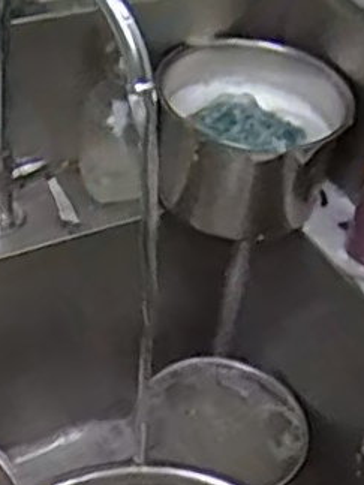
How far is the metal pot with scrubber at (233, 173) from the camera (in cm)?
84.8
